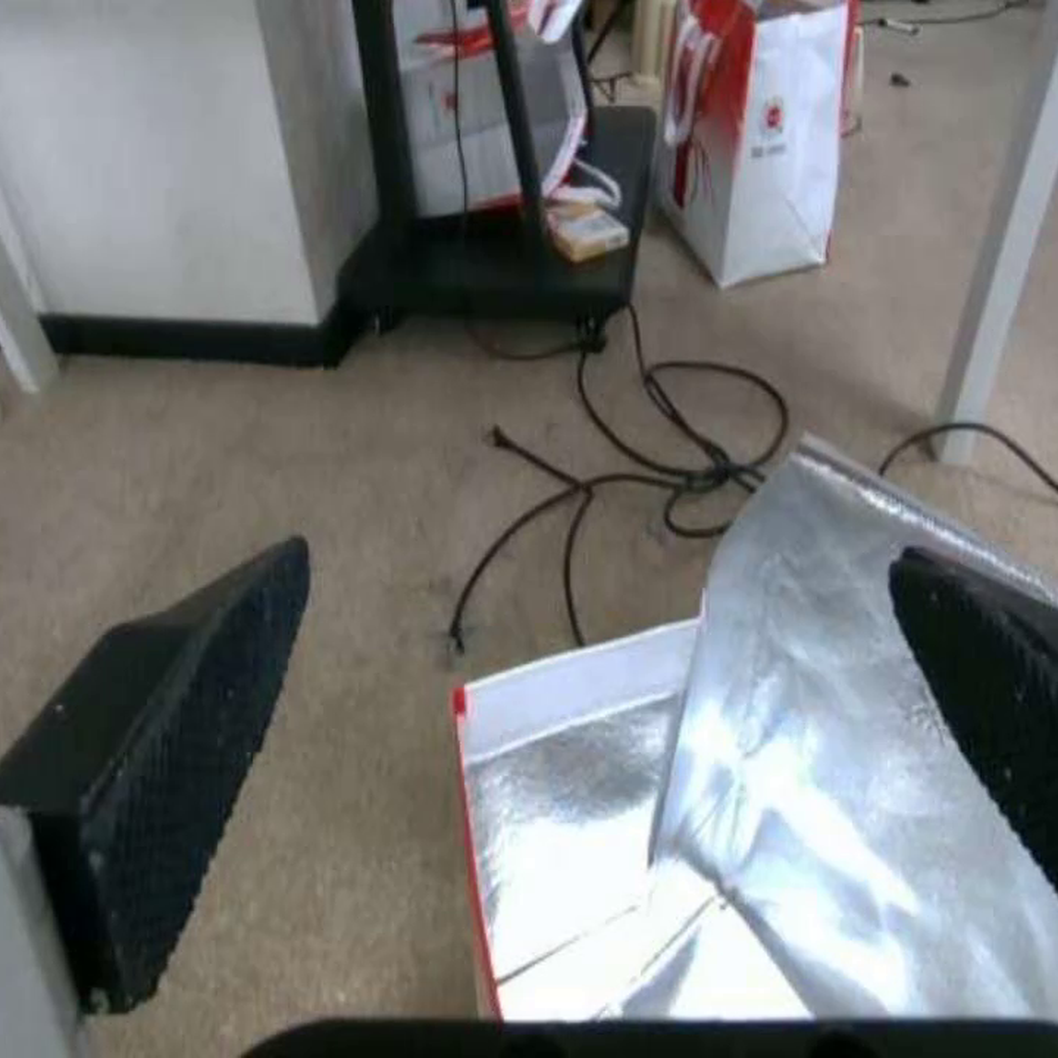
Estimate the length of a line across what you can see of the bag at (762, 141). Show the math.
Actual span ≈ 26.5 cm
Endpoints: (663, 135), (837, 147)
Span in the image = √((837 - 663)² + (147 - 135)²) = 174 px
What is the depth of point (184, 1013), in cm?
46.7
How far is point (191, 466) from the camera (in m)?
0.876
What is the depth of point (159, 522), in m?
0.810
